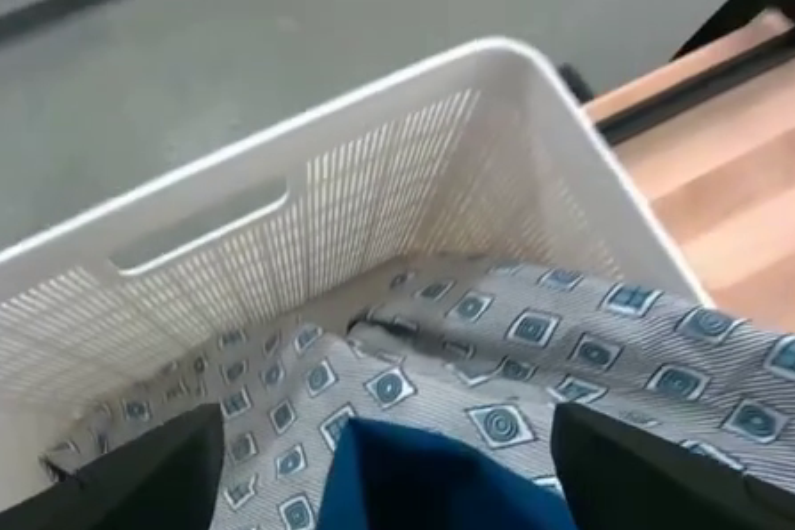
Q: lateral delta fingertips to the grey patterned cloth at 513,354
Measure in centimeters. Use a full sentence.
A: Measured sideways from the fingers, the position of the grey patterned cloth at 513,354 is 6.8 centimeters right.
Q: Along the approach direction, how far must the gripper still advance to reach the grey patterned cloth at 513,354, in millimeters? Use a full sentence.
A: The forward offset of the grey patterned cloth at 513,354 from the gripper's fingertips along the gripper's pointing direction is 144 millimeters.
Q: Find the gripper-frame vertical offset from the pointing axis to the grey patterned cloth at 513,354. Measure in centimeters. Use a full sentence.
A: The up/down offset of the grey patterned cloth at 513,354 from the tool axis, in the gripper frame, is 4.7 centimeters down.
